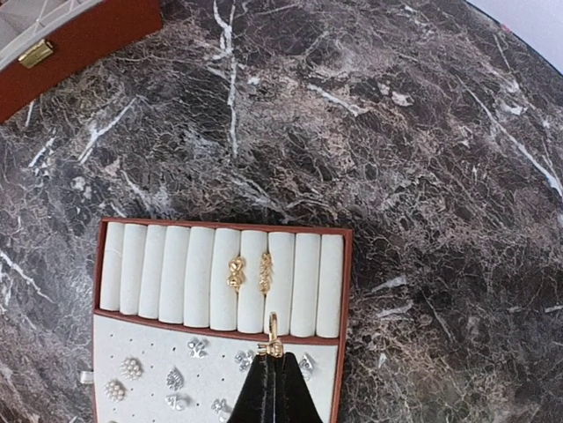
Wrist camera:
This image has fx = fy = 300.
1. Find the distance between the spot at pixel (363, 152) and the camera.
0.190 m.
2. From where this photo was taken, how far away is the spot at pixel (58, 149)?
0.220 m.
3. Please estimate how far the spot at pixel (109, 174) lies from the spot at pixel (184, 391).
0.162 m.
4. Please report the distance between the lens and the spot at pixel (41, 173).
0.217 m.
5. The spot at pixel (184, 391) or the spot at pixel (142, 233): which one is farther away from the camera?
The spot at pixel (142, 233).
6. Is the spot at pixel (498, 255) farther from the camera than the spot at pixel (109, 174), or is it the other way around?
The spot at pixel (109, 174).
